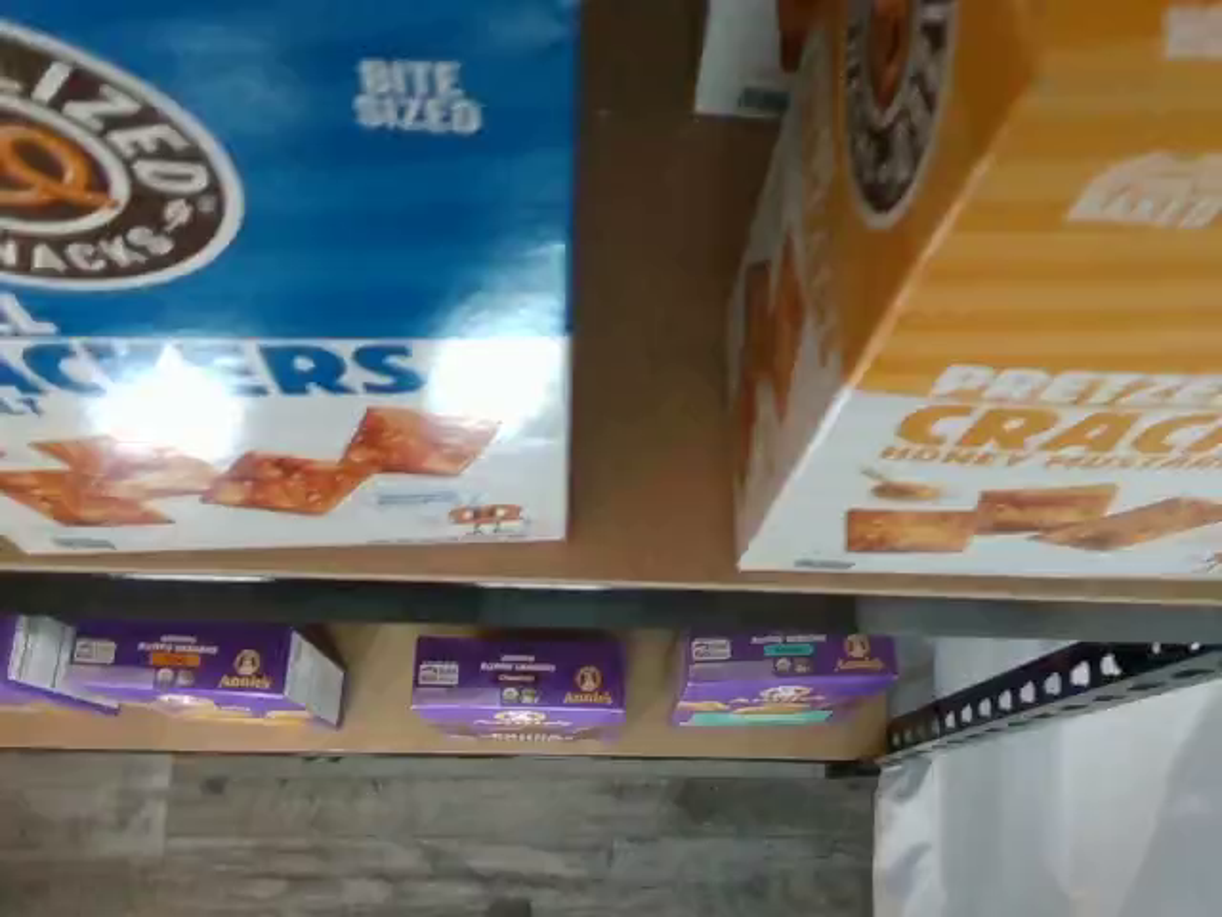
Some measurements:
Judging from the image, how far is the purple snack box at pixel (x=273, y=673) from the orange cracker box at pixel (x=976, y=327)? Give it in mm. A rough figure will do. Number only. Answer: 663
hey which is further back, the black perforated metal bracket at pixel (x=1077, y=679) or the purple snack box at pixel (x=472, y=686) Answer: purple snack box
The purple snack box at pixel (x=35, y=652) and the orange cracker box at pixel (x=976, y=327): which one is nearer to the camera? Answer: orange cracker box
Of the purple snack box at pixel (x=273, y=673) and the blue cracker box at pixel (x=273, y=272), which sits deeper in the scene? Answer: purple snack box
